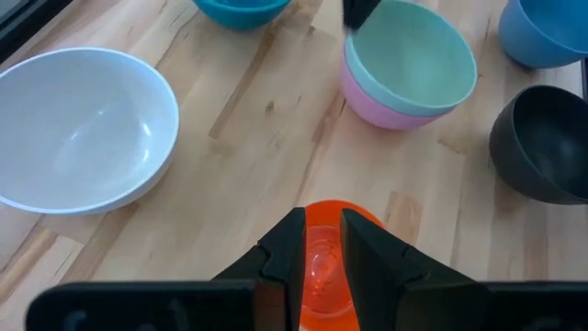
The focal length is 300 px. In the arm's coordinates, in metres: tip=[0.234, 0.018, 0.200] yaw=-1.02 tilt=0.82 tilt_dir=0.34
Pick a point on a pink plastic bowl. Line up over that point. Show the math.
Pink plastic bowl: at (383, 118)
Going straight down, the gripper lands at: (264, 277)
Offset right in the picture ≈ 0.116 m
Offset up in the picture ≈ 0.158 m
Picture right, in the arm's axes = (cos(yaw), sin(yaw)) = (cos(-1.02), sin(-1.02)) = (0.523, -0.852)
Picture up, in the arm's axes = (-sin(yaw), cos(yaw)) = (0.852, 0.523)
Move = offset right * picture right + offset up * picture up = 0.116 * (0.523, -0.852) + 0.158 * (0.852, 0.523) = (0.195, -0.016) m
New position = tip + move = (0.234, 0.018) + (0.195, -0.016) = (0.429, 0.002) m
Distance to move = sqrt(0.195^2 + (-0.016)^2) = 0.196 m
Lined up before the move (within 0.02 m)? 0.196 >= 0.02, so no
